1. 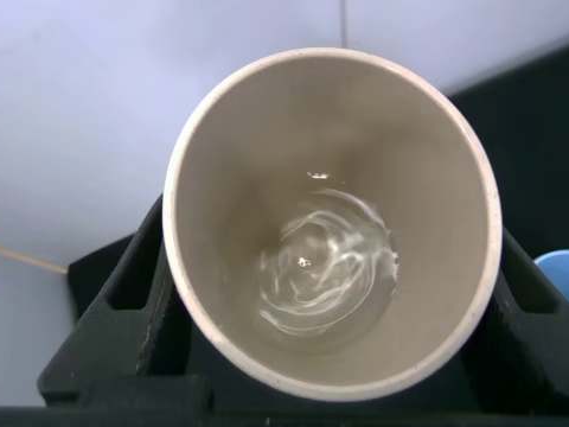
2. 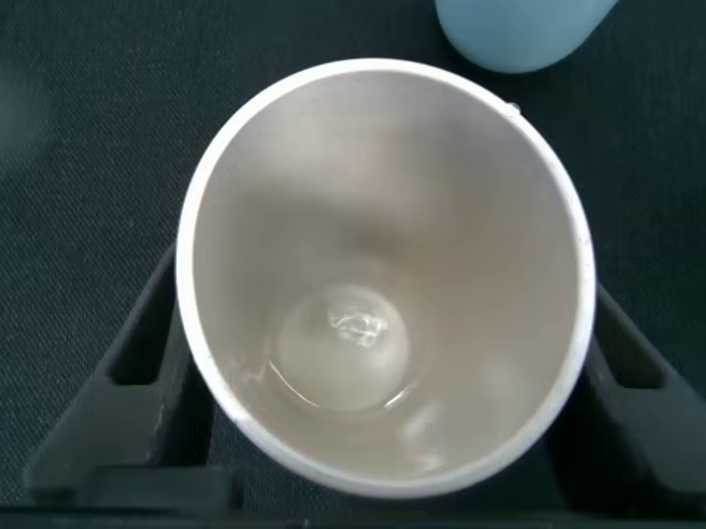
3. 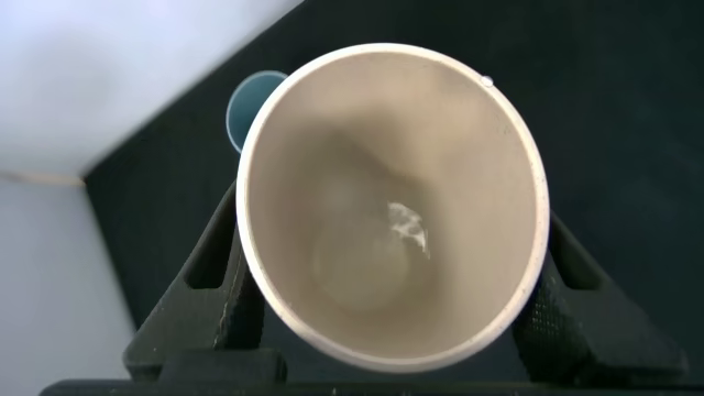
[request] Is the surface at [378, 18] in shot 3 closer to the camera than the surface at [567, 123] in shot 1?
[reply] yes
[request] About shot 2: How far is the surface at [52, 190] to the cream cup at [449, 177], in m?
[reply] roughly 0.174 m
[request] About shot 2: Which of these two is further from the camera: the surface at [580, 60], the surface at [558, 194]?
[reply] the surface at [580, 60]
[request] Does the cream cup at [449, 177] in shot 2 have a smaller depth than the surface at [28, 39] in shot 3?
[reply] yes
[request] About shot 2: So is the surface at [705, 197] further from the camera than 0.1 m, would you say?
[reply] yes
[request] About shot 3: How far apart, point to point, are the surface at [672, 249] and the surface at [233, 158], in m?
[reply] roughly 0.414 m
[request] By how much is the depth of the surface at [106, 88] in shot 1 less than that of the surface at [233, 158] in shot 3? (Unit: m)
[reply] 0.100 m
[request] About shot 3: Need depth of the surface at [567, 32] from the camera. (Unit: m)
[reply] roughly 0.302 m
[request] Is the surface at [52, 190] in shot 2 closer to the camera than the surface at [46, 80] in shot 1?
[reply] yes
